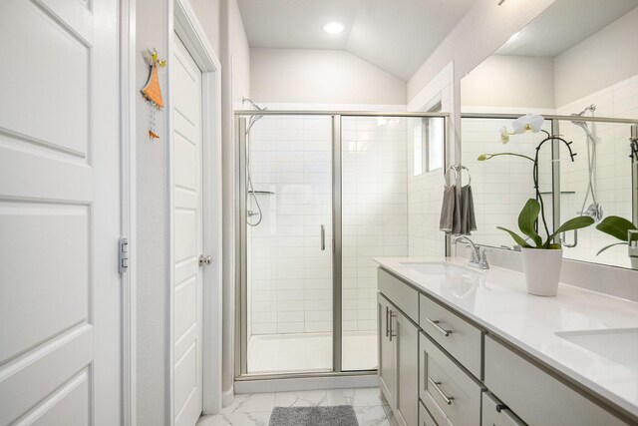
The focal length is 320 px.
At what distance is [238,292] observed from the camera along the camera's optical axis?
2188 millimetres

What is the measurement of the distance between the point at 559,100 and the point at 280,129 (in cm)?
173

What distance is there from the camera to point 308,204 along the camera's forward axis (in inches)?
94.3

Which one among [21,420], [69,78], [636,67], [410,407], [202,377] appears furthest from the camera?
[202,377]

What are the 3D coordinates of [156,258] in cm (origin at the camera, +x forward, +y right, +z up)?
(111, -57, -16)

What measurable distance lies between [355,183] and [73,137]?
1866 millimetres

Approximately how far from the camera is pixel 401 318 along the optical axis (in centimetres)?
160

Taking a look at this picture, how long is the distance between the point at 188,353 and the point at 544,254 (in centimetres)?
166

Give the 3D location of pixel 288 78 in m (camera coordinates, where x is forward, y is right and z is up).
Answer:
(3.08, -0.29, 1.29)

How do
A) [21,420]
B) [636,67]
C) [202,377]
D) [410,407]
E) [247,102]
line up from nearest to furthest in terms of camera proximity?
[21,420] < [636,67] < [410,407] < [202,377] < [247,102]

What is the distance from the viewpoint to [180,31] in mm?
1467

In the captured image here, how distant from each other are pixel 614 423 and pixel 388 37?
9.15ft

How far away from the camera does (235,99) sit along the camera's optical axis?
225 cm

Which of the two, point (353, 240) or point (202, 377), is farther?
point (353, 240)

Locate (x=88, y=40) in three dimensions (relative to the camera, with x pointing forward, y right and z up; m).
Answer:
(0.74, -0.54, 0.40)

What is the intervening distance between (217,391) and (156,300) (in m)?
1.10

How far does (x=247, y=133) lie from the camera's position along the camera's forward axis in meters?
2.34

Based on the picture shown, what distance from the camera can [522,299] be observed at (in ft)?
3.62

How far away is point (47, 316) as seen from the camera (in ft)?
2.10

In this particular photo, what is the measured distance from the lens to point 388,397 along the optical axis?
1.80 meters

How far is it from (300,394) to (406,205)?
5.04ft

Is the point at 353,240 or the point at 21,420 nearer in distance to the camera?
the point at 21,420

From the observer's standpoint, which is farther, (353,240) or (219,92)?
(353,240)
